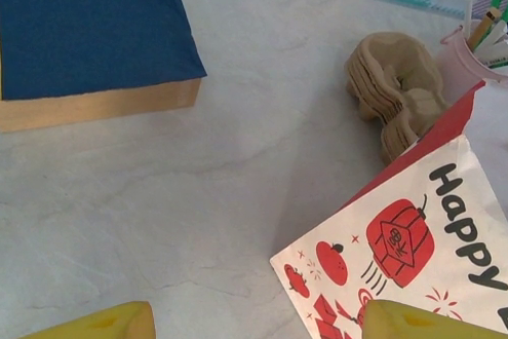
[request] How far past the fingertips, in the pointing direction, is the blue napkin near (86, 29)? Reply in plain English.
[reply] The forward distance from the fingertips along the gripper's axis to the blue napkin near (86, 29) is 39.8 centimeters.
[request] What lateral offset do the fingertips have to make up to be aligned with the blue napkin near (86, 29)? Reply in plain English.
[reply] Seen from the wrist camera, the blue napkin near (86, 29) is offset from the fingertips by 18.5 centimeters left.
